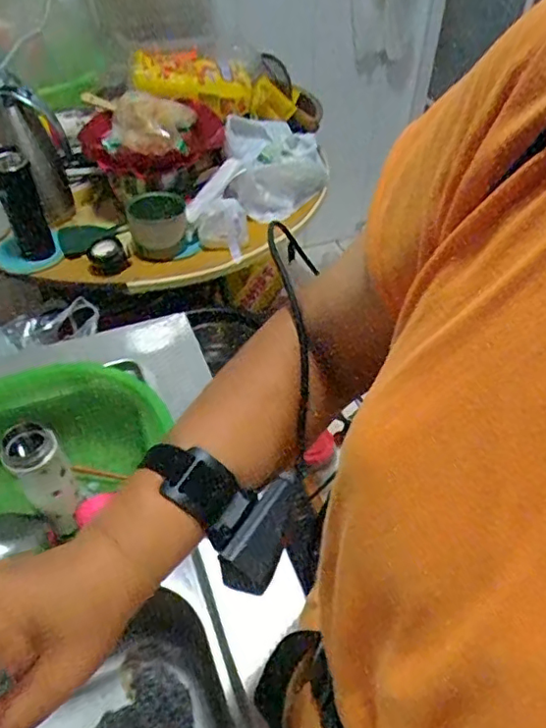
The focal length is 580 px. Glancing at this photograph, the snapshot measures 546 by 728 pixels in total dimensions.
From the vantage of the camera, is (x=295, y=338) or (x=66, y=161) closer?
(x=295, y=338)

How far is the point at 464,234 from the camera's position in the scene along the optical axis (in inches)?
10.04

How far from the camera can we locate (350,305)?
1.259 ft

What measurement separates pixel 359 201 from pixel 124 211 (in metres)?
0.958

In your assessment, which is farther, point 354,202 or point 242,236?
point 354,202

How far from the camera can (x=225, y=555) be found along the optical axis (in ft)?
1.137

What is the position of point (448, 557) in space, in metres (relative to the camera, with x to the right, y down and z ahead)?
(0.071, 0.079, 0.237)

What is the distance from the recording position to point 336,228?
178.8 cm

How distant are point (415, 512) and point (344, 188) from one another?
60.93 inches

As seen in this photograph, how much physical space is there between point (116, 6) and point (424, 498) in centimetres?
108.9

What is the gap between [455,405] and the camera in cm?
24.4

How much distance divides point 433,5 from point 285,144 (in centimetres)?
76.4

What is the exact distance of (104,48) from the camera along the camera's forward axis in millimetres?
1117

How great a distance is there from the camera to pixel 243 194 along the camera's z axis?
1.012 metres

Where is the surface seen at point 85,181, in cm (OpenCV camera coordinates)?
(-33.7, -33.0, 105.4)

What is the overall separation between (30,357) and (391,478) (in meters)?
0.751

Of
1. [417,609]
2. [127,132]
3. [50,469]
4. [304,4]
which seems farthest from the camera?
[304,4]

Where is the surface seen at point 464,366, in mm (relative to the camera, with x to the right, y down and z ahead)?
(79, 1, 241)

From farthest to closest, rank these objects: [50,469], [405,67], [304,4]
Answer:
[405,67]
[304,4]
[50,469]

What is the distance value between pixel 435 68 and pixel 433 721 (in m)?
1.693

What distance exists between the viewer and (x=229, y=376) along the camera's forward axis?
1.337 feet

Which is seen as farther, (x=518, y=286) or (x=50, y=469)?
(x=50, y=469)

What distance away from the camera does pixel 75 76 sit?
1.077 metres
